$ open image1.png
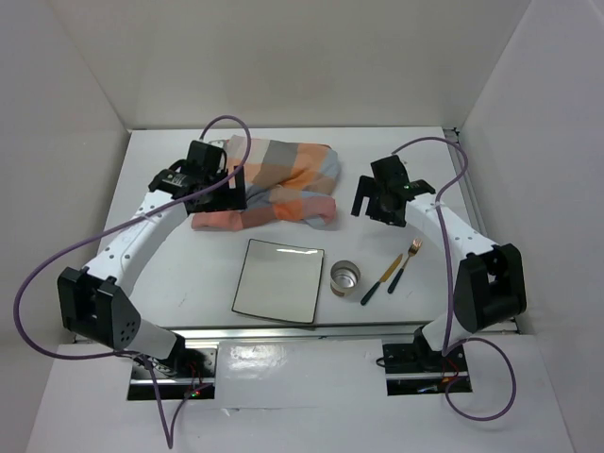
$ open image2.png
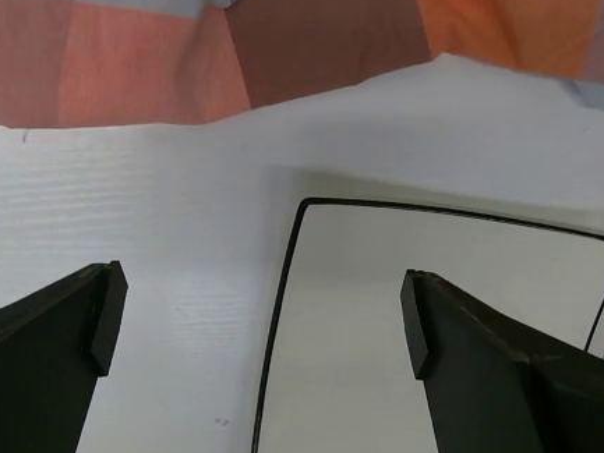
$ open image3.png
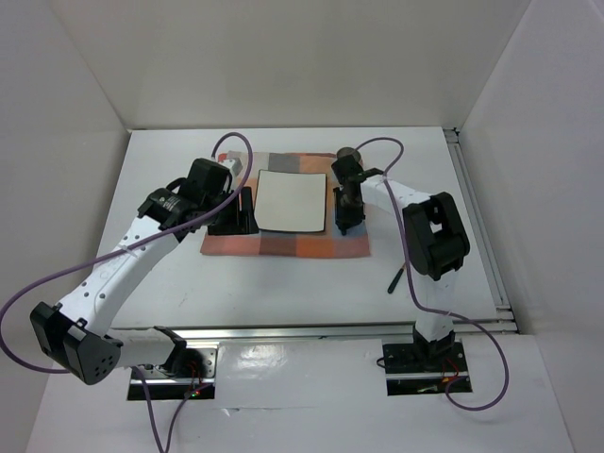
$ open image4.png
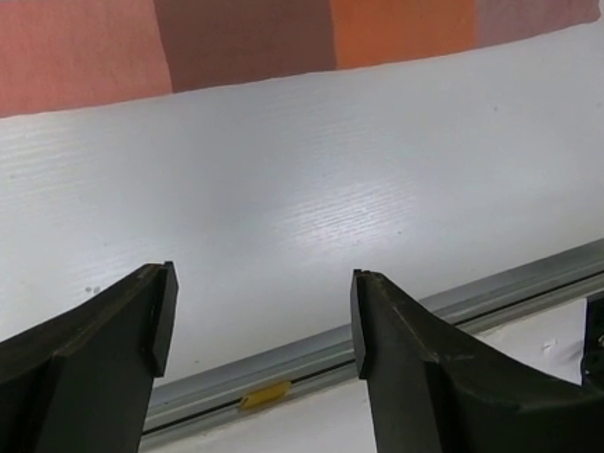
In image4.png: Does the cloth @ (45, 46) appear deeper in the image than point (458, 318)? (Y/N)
N
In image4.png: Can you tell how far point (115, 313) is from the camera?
4.2 inches
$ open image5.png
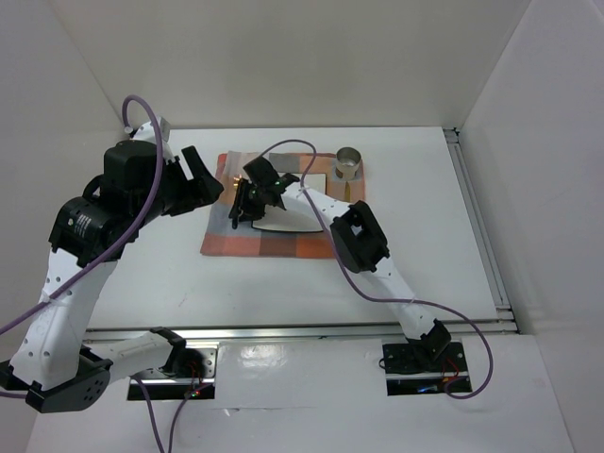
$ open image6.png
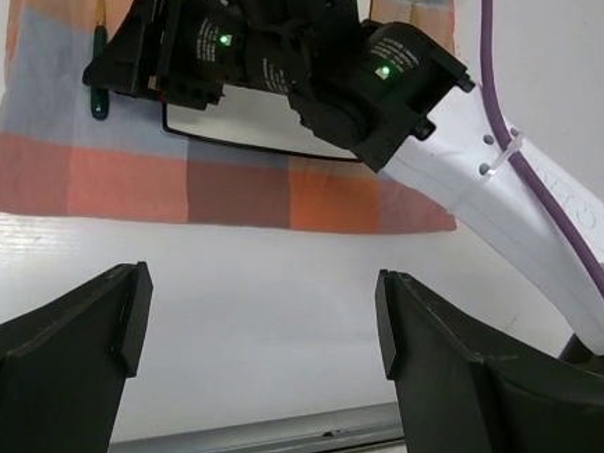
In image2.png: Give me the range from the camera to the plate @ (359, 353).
14.2 inches
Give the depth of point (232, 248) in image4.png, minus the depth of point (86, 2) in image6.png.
-4.0 inches
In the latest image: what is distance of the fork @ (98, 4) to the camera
18.7 inches
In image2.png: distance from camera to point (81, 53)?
9.9 inches
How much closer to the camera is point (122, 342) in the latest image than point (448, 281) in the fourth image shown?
12.2 inches
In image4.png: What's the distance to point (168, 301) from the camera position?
6.1 inches
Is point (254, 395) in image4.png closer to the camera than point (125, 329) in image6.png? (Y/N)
N
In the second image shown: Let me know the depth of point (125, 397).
13.5 inches
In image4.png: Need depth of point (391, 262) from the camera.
16.4 inches
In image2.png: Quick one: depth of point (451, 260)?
13.9 inches
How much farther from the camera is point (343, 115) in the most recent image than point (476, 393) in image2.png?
9.0 inches
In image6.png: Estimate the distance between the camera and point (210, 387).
20.3 inches
